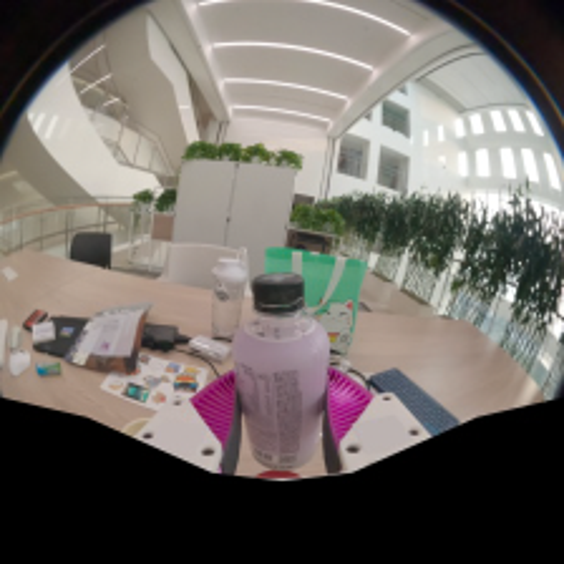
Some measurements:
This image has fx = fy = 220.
### Find the depth of the spot at (159,154).
4.58 m

### Based on this photo, what's the distance between the spot at (159,154) and the spot at (253,99)?
3.98 m

### depth check: the spot at (205,285) beyond the spot at (338,217)?
no

